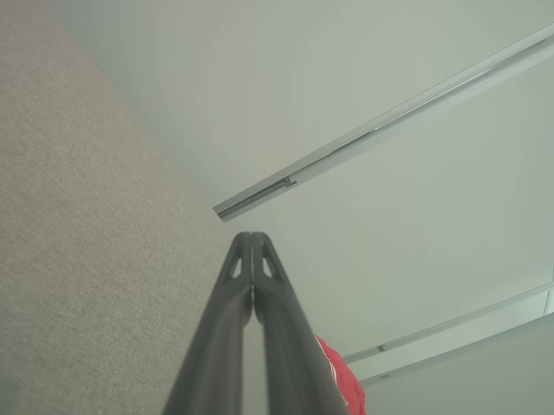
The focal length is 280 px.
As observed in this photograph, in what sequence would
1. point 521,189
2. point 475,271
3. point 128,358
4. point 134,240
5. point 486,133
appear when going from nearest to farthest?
point 128,358 → point 134,240 → point 486,133 → point 521,189 → point 475,271

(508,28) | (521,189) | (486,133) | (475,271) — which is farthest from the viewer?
(475,271)

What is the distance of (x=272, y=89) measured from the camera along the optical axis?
22.06 inches

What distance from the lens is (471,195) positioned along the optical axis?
703 millimetres

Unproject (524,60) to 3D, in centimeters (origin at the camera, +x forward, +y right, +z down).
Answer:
(54.0, 46.2, -27.4)

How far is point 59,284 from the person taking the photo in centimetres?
16.7

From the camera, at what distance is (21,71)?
22.0 centimetres

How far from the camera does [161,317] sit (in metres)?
0.231

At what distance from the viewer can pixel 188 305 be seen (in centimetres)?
26.9

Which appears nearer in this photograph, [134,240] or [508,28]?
[134,240]

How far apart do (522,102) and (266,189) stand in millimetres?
563

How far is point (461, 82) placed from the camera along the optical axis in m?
0.558

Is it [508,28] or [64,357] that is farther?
[508,28]

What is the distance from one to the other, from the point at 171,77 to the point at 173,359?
51.8 cm

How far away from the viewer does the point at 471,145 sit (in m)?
0.637

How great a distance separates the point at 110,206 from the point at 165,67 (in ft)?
1.336

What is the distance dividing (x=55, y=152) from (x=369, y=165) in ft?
1.983

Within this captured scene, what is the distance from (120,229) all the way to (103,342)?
0.097 meters

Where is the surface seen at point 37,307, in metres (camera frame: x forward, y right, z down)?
(0.150, -0.142, 0.059)

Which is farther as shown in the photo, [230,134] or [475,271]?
[475,271]

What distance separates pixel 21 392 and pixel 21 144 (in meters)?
0.164

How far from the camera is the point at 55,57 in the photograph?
0.276m

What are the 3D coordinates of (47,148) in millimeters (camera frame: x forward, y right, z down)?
(208, -182, -47)
